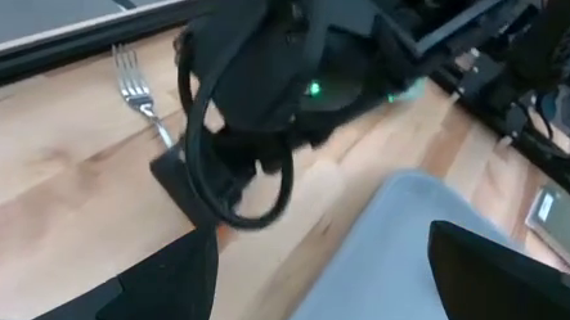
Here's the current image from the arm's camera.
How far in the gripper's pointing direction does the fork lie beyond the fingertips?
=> about 0.307m
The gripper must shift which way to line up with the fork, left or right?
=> left
